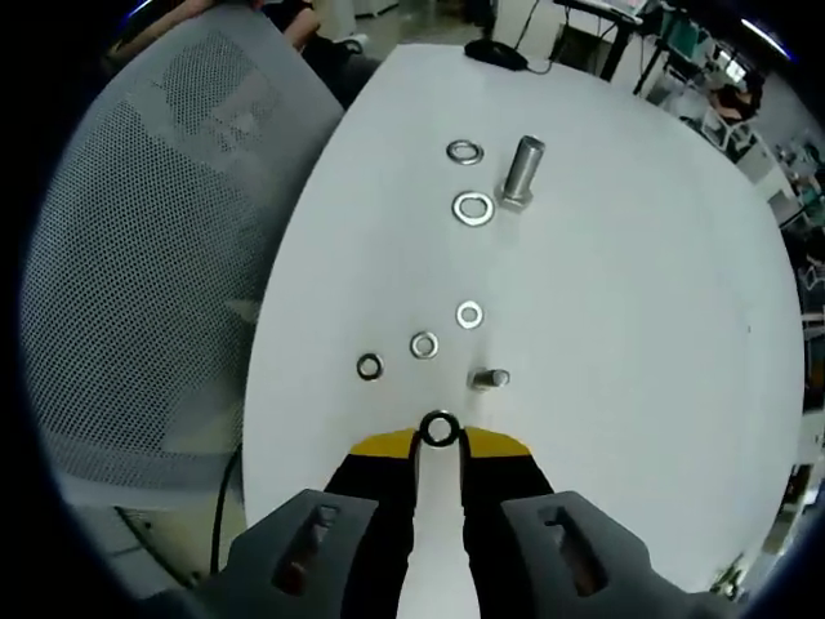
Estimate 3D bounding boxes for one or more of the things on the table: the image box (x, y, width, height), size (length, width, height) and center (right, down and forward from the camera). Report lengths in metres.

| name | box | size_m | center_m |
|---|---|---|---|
| silver hex bolt | [496, 135, 49, 78] | [0.028, 0.023, 0.069] | [0.082, -0.102, 0.182] |

